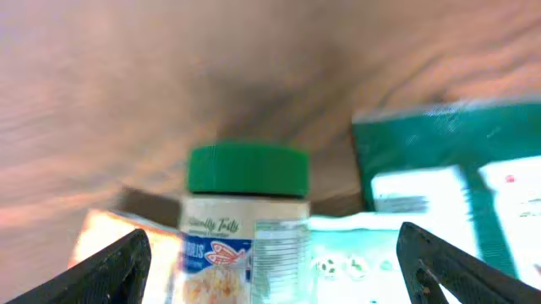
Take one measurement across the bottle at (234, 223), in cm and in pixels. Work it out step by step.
Real span ≈ 5.5 cm
Edge pixels: (181, 223), (307, 223)
Apparent span = 307 - 181 = 126 px
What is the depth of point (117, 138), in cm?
18.8
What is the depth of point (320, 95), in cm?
19.5
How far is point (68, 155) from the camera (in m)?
0.186
